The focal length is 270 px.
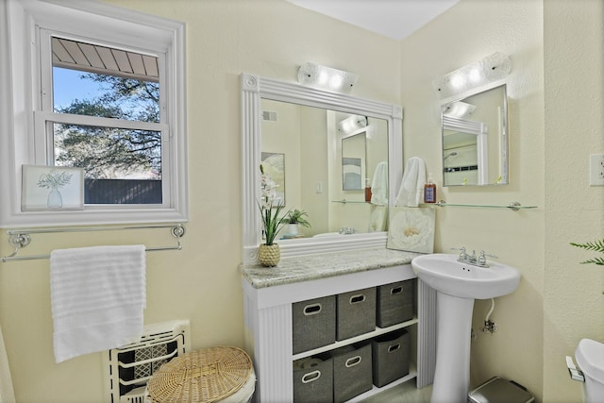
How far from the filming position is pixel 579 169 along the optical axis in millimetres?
1169

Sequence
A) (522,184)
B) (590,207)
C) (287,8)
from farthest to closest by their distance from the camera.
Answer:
(287,8)
(522,184)
(590,207)

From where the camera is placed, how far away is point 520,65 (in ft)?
4.69

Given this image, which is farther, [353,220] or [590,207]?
[353,220]

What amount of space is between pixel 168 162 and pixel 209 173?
25cm

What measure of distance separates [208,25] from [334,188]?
48.3 inches

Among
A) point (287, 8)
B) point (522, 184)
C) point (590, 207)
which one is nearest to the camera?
point (590, 207)

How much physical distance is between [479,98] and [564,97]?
1.41 feet

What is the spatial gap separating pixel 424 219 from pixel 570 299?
823mm

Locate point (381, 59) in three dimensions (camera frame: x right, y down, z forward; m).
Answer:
(0.61, -1.08, 2.04)

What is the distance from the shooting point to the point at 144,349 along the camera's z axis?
4.44 feet

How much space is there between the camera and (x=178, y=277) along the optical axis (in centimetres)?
143

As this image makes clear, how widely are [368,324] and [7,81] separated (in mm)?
2109

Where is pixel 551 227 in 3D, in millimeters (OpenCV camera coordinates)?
(1185, 125, 1269)

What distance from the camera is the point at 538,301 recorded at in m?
1.38

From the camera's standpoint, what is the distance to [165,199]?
59.2 inches

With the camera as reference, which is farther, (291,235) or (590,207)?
(291,235)

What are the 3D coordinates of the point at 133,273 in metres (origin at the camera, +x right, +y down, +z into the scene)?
(-0.80, 0.34, 1.27)

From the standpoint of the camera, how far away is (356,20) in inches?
73.9

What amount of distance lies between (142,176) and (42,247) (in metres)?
0.52

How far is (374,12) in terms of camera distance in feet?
5.89

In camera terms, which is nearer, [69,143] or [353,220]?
[69,143]

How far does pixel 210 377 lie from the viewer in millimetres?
1210
